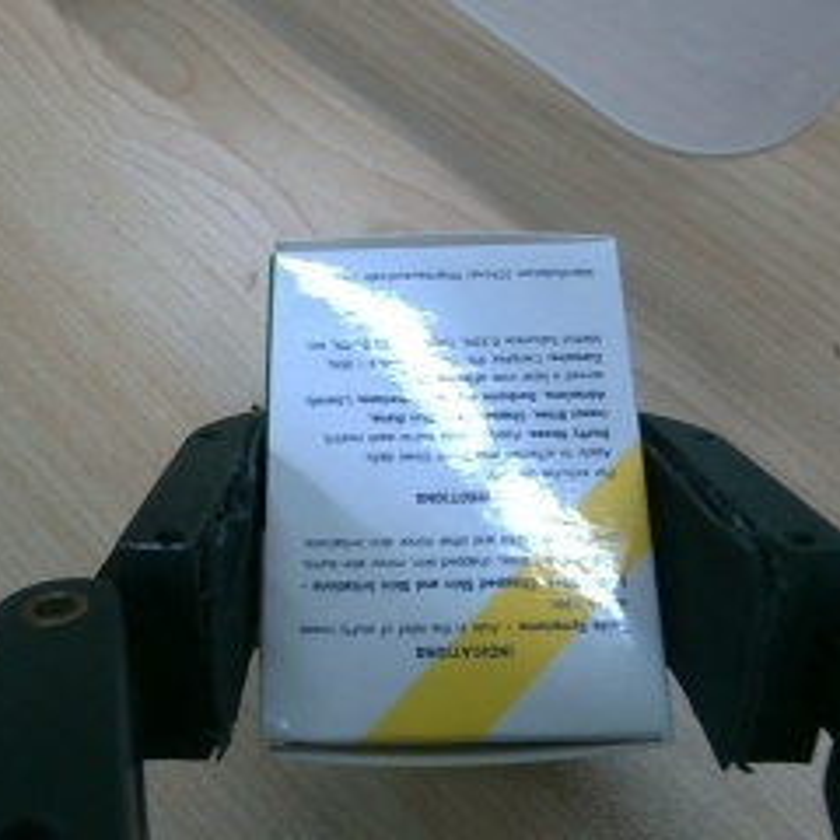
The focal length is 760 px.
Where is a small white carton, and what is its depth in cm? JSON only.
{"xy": [460, 614], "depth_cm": 8.2}
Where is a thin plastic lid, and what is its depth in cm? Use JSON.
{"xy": [712, 75], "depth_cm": 15.6}
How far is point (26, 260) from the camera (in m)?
0.15
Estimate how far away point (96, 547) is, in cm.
13.2
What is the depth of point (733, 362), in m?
0.14
